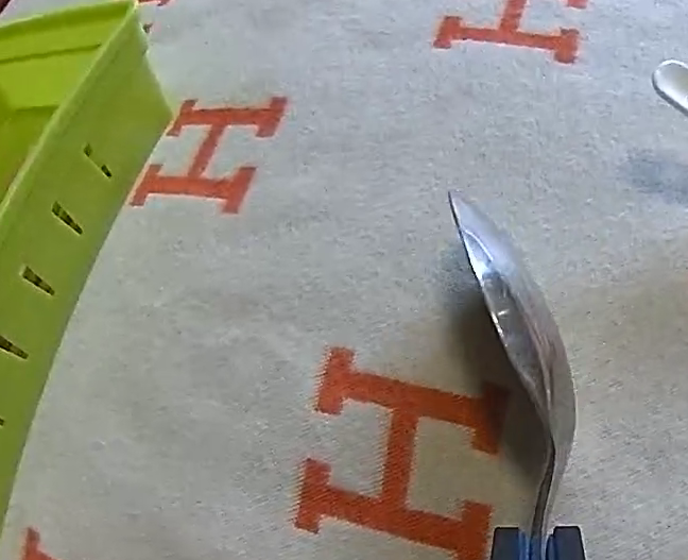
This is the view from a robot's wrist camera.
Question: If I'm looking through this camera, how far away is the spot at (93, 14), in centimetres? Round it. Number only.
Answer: 20

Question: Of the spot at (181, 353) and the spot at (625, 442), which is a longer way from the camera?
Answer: spot at (181, 353)

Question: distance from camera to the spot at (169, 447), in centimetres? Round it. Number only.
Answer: 17

